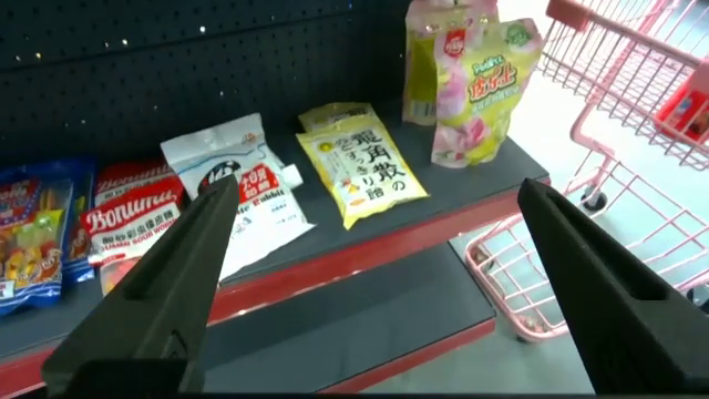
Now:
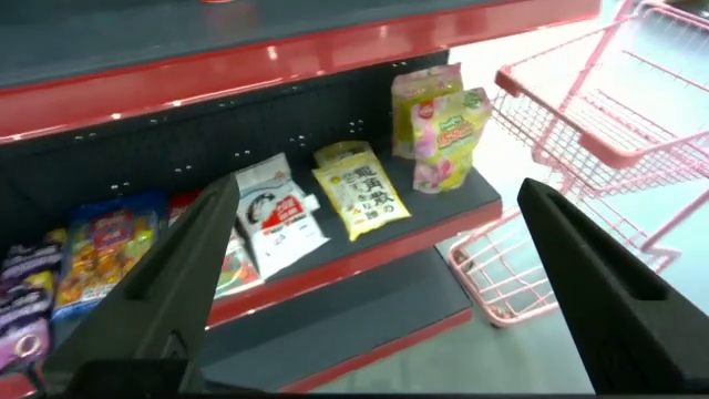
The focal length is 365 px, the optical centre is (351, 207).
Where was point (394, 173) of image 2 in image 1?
[405, 142]
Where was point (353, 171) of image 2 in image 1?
[351, 136]
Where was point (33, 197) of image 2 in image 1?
out of view
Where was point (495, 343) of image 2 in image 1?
[524, 361]
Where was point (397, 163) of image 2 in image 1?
[408, 130]
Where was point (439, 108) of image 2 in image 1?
[472, 42]
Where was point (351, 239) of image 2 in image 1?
[346, 226]
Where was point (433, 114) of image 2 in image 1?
[464, 51]
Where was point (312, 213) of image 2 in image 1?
[293, 190]
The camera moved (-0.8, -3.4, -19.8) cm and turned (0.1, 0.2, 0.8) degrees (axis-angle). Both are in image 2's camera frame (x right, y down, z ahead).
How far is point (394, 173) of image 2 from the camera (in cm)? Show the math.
Match in image 1: (405, 142)
Lens distortion: small
With the camera's turn undone = (405, 142) rotated by (-0.1, -0.2, -0.8) degrees = (403, 142)
Parallax in y = 142 - 173 = -31 px
Pixels from centre = 142 - 207 = -65 px
Depth = (focal length · move down - pixels from centre · move ahead) / parallax = (365 · (-3.4) - (-65) · (-19.8)) / (-31) = (-1241 - 1287) / (-31) = -2528 / (-31) = 81.5 cm
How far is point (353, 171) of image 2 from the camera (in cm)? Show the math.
Match in image 1: (351, 136)
Lens distortion: small
With the camera's turn undone = (351, 136) rotated by (-0.1, -0.2, -0.8) degrees = (349, 137)
Parallax in y = 137 - 171 = -34 px
Pixels from centre = 137 - 207 = -70 px
Depth = (focal length · move down - pixels from centre · move ahead) / parallax = (365 · (-3.4) - (-70) · (-19.8)) / (-34) = (-1241 - 1386) / (-34) = -2627 / (-34) = 77.3 cm
